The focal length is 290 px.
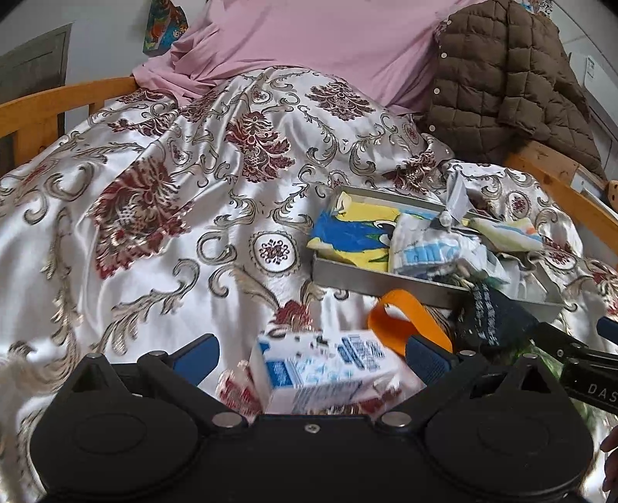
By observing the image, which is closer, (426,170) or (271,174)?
(271,174)

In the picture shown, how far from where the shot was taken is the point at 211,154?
454 mm

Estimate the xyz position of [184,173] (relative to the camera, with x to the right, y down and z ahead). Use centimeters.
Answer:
(-19.4, -14.1, 39.1)

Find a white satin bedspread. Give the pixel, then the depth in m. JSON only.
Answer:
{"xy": [162, 248], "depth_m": 0.286}

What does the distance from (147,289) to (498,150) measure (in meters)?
0.911

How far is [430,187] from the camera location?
67.2cm

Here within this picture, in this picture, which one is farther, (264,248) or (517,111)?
(517,111)

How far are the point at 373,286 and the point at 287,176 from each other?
0.325 meters

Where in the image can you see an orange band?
[410,313]

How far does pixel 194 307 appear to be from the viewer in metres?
0.236

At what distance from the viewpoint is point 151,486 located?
0.115 feet

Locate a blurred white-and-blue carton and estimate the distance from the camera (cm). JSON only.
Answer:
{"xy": [321, 373], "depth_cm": 20.3}

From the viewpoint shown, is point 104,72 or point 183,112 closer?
point 183,112

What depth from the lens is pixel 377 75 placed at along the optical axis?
36.08 inches

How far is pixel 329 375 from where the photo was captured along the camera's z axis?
204 millimetres

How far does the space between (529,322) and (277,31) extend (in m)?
1.077

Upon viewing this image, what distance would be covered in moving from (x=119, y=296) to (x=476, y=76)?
1.010 m

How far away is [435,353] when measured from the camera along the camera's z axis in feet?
0.347

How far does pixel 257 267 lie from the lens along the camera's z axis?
31.5 centimetres

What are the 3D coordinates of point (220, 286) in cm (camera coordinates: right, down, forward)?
(-8.6, 1.8, 26.1)
